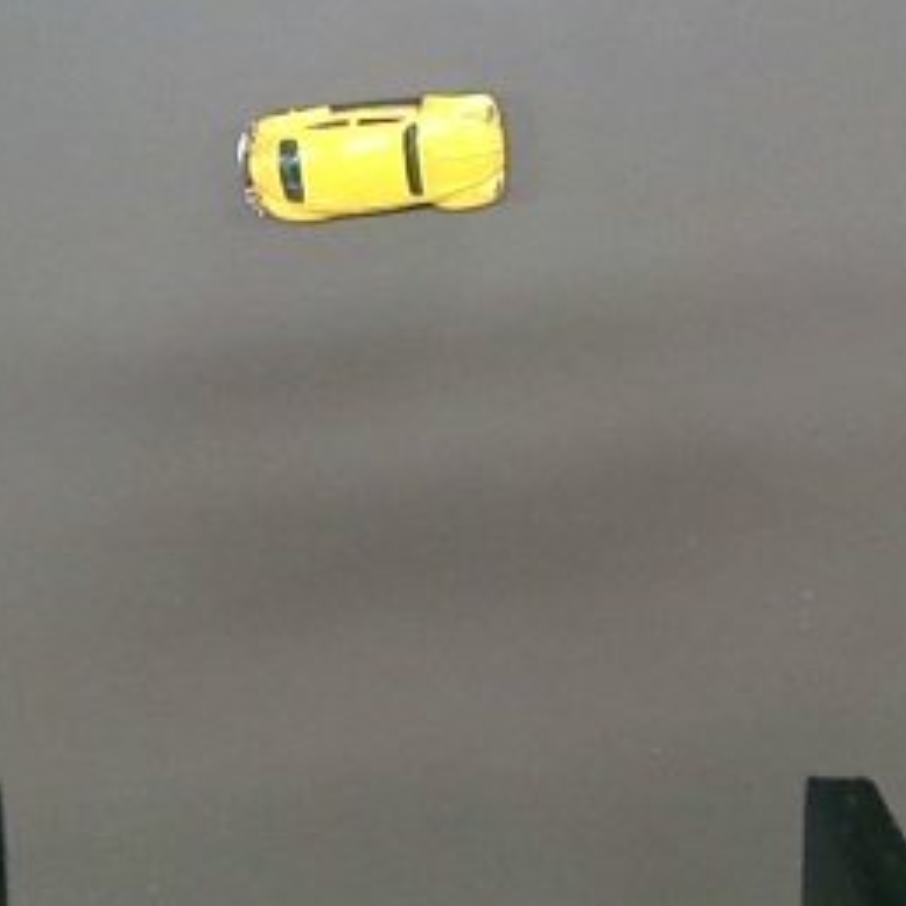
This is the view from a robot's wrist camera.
How wide is the yellow beetle car located at (400,152), so I know how far to open the claw?
Options: 1.7 inches | 3.3 inches | 6.3 inches | 11.9 inches
Answer: 1.7 inches
Tell me the distance from the camera to the yellow beetle car located at (400,152).
Options: 33.7 inches | 52.3 inches | 81.0 inches | 21.8 inches
Answer: 21.8 inches
What length does the yellow beetle car located at (400,152) have?
Options: 2.0 inches | 4.3 inches
Answer: 4.3 inches
